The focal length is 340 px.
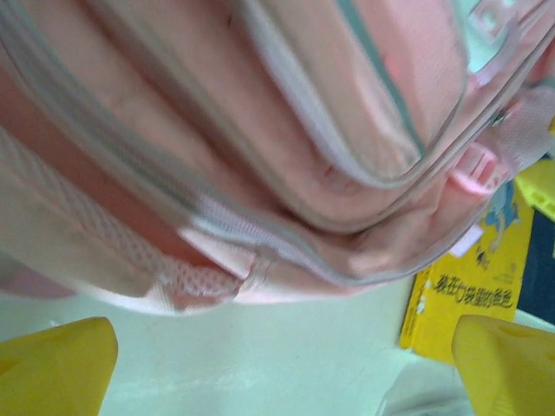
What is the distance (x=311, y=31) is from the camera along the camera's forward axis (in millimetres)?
132

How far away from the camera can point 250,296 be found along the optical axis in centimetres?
12.5

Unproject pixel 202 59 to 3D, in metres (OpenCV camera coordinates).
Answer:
(-0.026, -0.052, 0.119)

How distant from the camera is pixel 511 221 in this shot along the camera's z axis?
1.075ft

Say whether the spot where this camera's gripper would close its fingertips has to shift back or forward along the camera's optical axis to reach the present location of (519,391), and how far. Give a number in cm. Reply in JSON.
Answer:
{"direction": "back", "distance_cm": 2.4}

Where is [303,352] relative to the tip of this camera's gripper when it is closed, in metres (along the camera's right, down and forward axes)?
(0.015, 0.055, 0.117)

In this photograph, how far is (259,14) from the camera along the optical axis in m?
0.121

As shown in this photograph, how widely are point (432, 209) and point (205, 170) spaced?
152 mm

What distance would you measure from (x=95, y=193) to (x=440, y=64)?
0.618ft

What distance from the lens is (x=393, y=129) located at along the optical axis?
0.162 m

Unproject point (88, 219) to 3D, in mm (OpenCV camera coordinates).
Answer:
(-52, 3, 93)

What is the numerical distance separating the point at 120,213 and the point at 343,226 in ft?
0.325

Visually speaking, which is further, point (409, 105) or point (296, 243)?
point (409, 105)

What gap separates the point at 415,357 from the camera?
0.269 m

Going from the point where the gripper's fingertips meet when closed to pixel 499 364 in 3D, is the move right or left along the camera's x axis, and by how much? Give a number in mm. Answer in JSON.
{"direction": "right", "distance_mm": 48}

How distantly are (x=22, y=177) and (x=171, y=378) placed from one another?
0.125m

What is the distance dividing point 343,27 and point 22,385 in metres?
0.154

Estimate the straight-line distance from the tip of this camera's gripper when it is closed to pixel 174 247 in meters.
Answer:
0.047

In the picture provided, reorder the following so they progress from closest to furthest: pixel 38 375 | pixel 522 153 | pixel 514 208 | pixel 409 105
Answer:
1. pixel 38 375
2. pixel 409 105
3. pixel 522 153
4. pixel 514 208

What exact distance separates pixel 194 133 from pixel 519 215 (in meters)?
0.346

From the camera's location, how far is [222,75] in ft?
0.405

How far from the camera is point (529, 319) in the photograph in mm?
362

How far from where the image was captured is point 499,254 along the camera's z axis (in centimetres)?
31.3

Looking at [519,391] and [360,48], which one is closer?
[519,391]

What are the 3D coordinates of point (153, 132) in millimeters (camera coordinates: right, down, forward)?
(-41, -25, 112)

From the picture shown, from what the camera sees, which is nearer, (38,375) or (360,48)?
(38,375)

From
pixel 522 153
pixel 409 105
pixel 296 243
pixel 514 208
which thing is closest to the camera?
pixel 296 243
